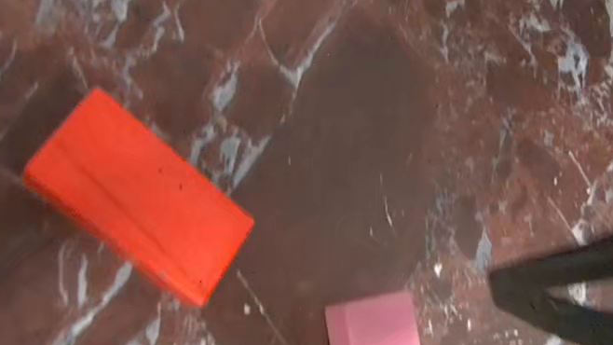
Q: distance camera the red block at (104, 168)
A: 17.3 cm
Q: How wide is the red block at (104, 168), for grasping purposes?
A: 3.0 cm
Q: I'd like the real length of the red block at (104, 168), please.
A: 5.9 cm
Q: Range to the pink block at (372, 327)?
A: 21.6 cm
